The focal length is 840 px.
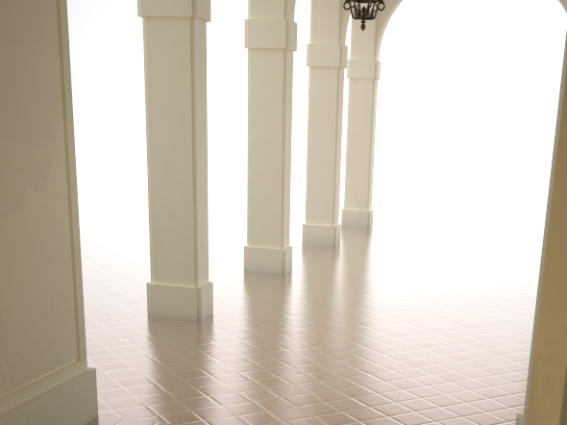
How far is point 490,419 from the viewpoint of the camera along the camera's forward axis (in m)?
7.22

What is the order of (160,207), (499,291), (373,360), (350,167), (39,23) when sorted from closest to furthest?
1. (39,23)
2. (373,360)
3. (160,207)
4. (499,291)
5. (350,167)

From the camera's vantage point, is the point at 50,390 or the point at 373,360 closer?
the point at 50,390

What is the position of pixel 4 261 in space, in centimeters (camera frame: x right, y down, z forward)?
(-191, 35, 601)

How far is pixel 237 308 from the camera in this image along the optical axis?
1170 cm

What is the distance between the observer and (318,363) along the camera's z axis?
8.94 meters

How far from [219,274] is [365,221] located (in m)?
8.20

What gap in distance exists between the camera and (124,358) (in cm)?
901

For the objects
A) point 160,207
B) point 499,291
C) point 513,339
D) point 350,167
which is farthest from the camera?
point 350,167

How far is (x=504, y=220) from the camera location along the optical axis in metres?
25.0

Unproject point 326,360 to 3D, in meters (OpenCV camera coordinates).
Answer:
(0.46, 1.59, 9.11)

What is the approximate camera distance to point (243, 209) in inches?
1008

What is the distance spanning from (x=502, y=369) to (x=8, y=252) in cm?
529

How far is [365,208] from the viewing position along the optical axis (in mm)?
21869

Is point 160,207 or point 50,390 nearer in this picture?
point 50,390

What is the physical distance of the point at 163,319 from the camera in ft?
35.7

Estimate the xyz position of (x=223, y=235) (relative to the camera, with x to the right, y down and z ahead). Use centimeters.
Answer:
(-135, 53, 1949)

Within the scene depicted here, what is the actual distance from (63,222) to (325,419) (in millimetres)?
2666

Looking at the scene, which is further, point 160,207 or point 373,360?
point 160,207

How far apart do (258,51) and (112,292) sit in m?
4.61

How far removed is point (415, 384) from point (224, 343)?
249 centimetres

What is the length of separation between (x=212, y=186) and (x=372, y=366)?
25.9 meters

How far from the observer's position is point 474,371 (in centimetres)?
877
